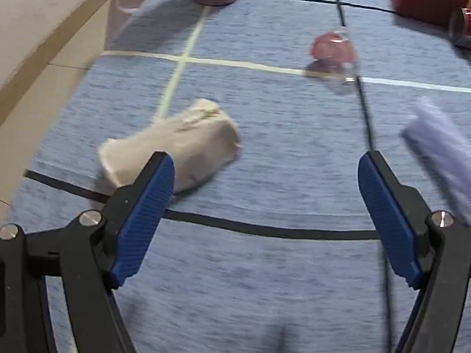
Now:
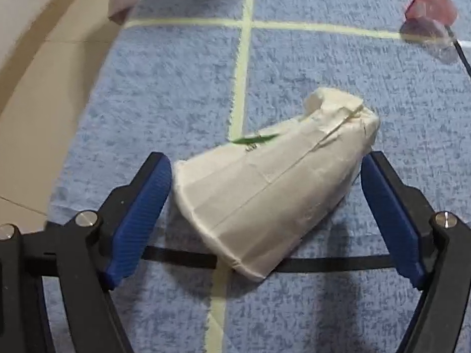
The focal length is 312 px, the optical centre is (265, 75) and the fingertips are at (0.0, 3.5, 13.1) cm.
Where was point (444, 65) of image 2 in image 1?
[336, 96]
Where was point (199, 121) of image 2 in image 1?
[133, 119]
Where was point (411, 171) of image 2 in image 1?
[273, 169]
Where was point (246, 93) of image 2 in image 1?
[168, 105]
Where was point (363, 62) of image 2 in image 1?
[261, 90]
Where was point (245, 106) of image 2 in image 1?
[164, 113]
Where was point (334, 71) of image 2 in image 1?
[235, 95]
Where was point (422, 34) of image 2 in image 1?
[324, 71]
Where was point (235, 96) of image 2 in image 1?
[160, 106]
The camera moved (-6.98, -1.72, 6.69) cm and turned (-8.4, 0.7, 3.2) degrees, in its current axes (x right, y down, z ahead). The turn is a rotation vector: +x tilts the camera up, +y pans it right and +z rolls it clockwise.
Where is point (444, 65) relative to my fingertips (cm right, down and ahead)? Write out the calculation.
In image 1: (336, 96)
Lens distortion: too large to triangulate
Estimated depth ≈ 19.6 cm
Right of the camera ≈ 12.7 cm
Down from the camera ≈ -0.7 cm
From the fingertips = (right, down, depth) − fingertips = (12.7, -0.7, 19.6) − (0.0, 3.5, 13.1) = (12.7, -4.2, 6.5) cm
Is that point where the fingertips would close? no
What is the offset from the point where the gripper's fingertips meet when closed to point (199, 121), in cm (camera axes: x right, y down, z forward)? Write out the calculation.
In image 1: (133, 119)
Lens distortion: too large to triangulate
Estimated depth ≈ 15.9 cm
Right of the camera = (x − centre x) × depth ÷ focal length = (199 − 265) × 15.9 ÷ 312 = -3.4 cm
Down from the camera = (y − centre y) × depth ÷ focal length = (121 − 75) × 15.9 ÷ 312 = 2.3 cm
From the fingertips = (right, down, depth) − fingertips = (-3.4, 2.3, 15.9) − (0.0, 3.5, 13.1) = (-3.4, -1.2, 2.8) cm
Is that point where the fingertips would close? no
